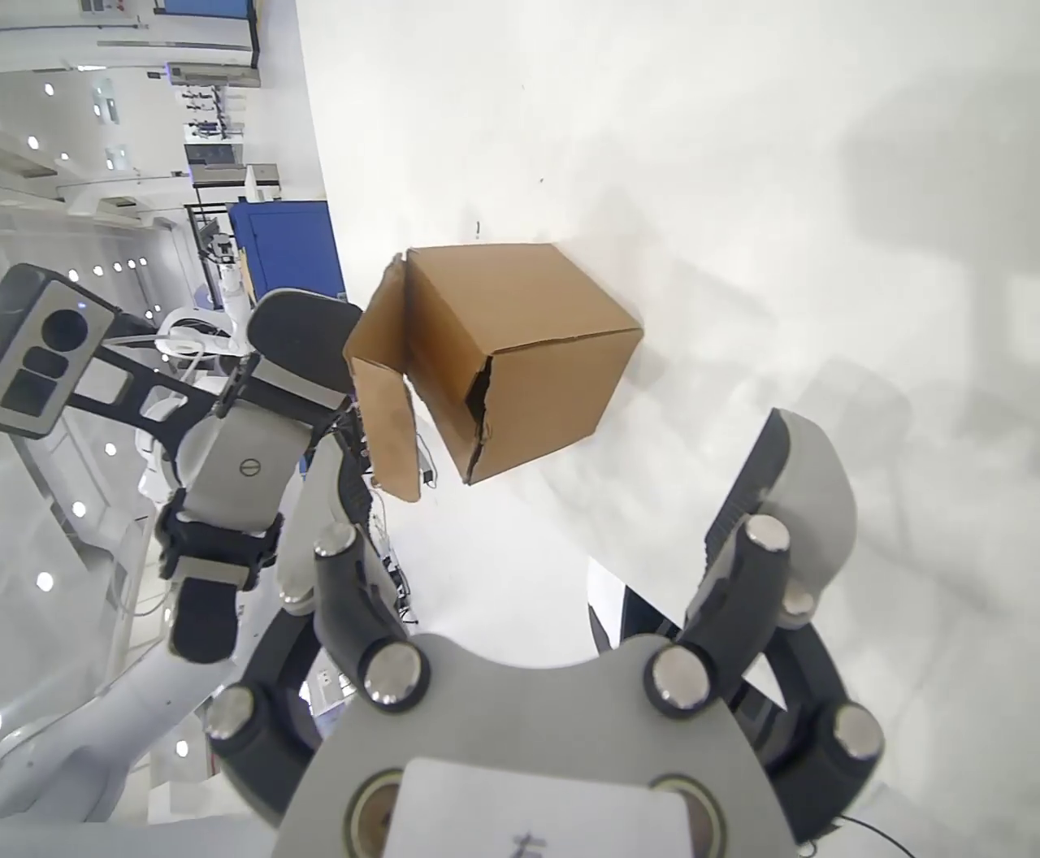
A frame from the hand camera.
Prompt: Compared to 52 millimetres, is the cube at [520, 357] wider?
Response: yes

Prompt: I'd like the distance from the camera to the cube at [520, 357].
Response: 14.8 centimetres

